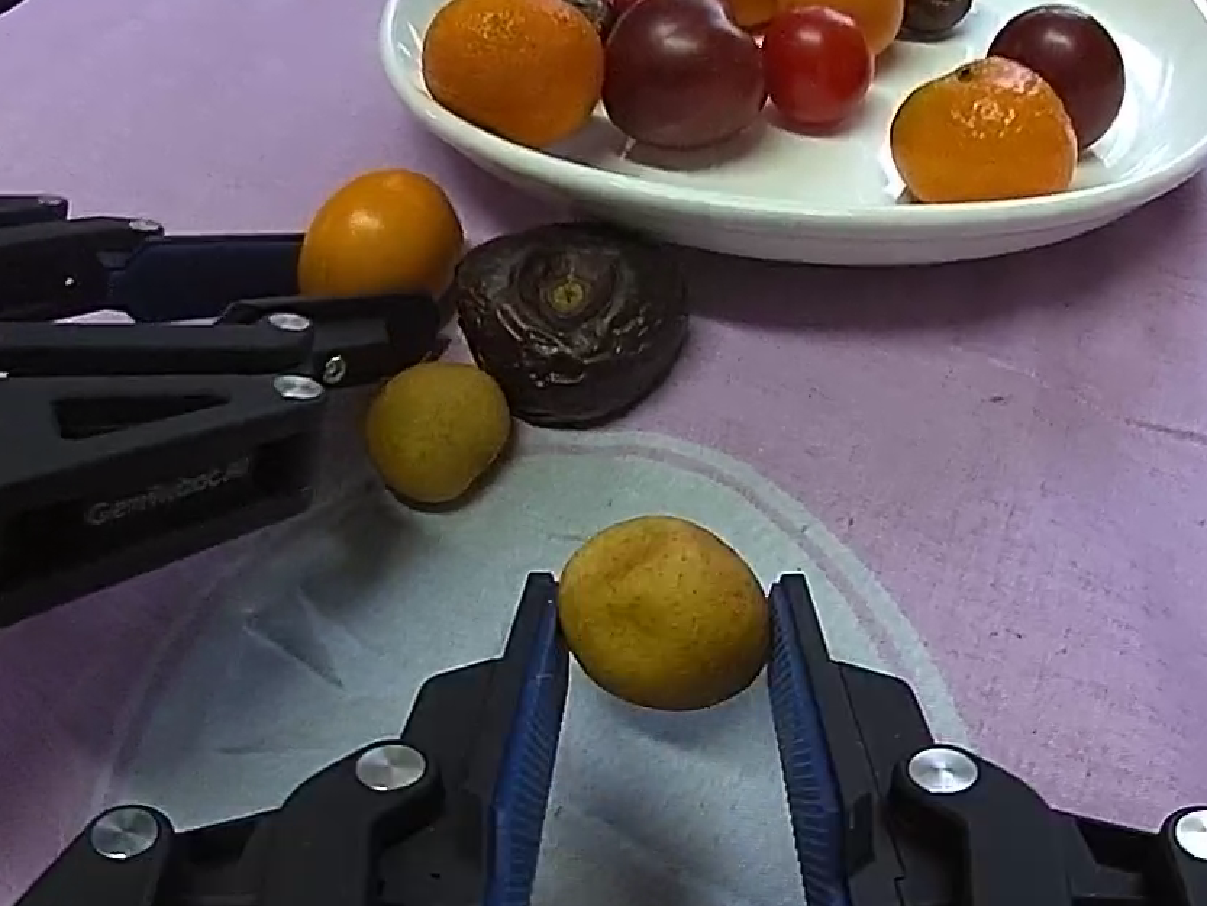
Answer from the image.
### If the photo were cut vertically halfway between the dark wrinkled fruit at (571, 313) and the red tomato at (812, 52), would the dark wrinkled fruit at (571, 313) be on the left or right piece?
left

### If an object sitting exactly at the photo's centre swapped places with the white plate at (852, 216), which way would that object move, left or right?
right

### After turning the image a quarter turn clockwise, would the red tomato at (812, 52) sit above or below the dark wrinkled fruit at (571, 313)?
below

